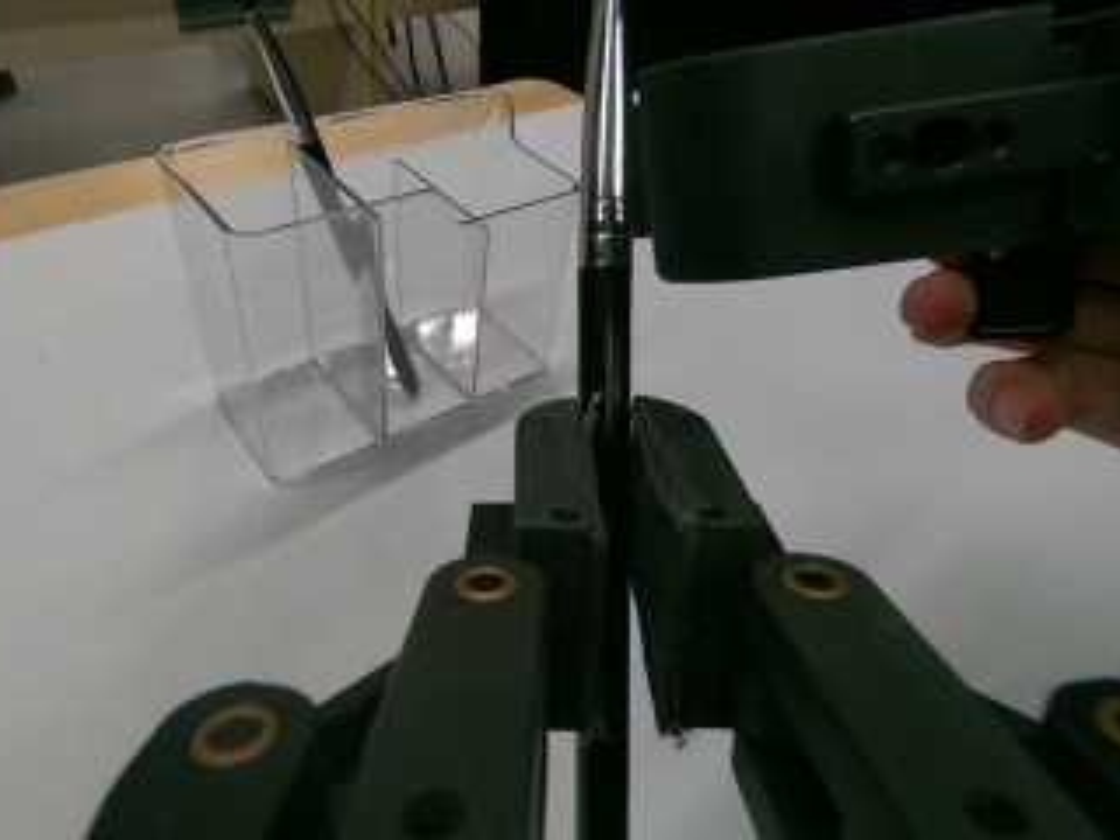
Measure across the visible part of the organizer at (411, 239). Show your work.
True size: about 11.2 cm
Edge pixels: (353, 118), (428, 421)
Apparent size = sqrt((428 - 353)^2 + (421 - 118)^2) = 312 px
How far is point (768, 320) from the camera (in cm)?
37.5
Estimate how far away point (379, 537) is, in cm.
25.5
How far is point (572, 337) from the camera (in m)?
0.347
